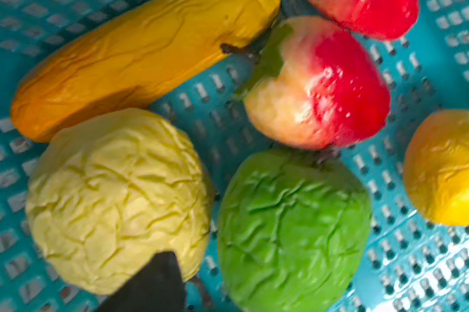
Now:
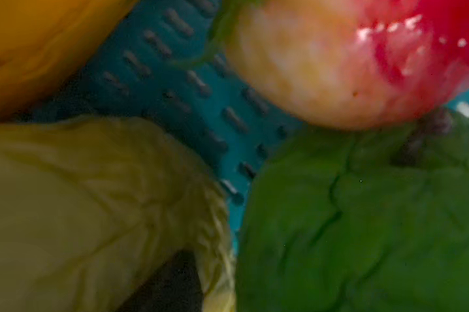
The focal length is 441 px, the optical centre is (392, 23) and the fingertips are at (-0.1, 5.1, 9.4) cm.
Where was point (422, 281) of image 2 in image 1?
[314, 199]
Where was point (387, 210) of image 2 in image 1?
[304, 175]
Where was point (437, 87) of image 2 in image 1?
[334, 132]
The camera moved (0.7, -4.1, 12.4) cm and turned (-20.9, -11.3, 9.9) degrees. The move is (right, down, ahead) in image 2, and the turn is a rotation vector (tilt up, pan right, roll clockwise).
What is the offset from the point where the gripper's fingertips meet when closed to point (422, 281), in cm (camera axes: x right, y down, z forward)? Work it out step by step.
Match in image 1: (314, 199)
Lens distortion: small
Without the rotation = (314, 199) rotated by (20.9, 11.3, -9.9) degrees = (420, 32)
Disparity in y = 32 - 281 = -249 px
Pixels from centre = 32 - 23 = 9 px
Depth = (focal length * move down - pixels from centre * move ahead) / disparity = (441 * (-4.1) - 9 * 12.4) / (-249) = (-1808.1 - 111.6) / (-249) = -1919.7 / (-249) = 7.7 cm
Right of the camera: about 0.5 cm
Down from the camera: about 4.2 cm
From the fingertips = (right, down, depth) - fingertips = (0.5, 4.2, 7.7) - (-0.1, 5.1, 9.4) = (0.6, -0.9, -1.7) cm
Is that point where the fingertips would close? maybe
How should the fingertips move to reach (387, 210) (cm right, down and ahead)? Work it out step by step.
Match in image 1: (304, 175)
Lens distortion: small
Without the rotation = (304, 175) rotated by (20.9, 11.3, -9.9) degrees = (407, 12)
Disparity in y = 12 - 210 = -198 px
Pixels from centre = 12 - 23 = -11 px
Depth = (focal length * move down - pixels from centre * move ahead) / disparity = (441 * (-4.1) - (-11) * 12.4) / (-198) = (-1808.1 - (-136.4)) / (-198) = -1671.7 / (-198) = 8.4 cm
Right of the camera: about -0.1 cm
Down from the camera: about 3.4 cm
From the fingertips = (right, down, depth) - fingertips = (-0.1, 3.4, 8.4) - (-0.1, 5.1, 9.4) = (0.0, -1.7, -1.0) cm
Is that point where the fingertips would close? no
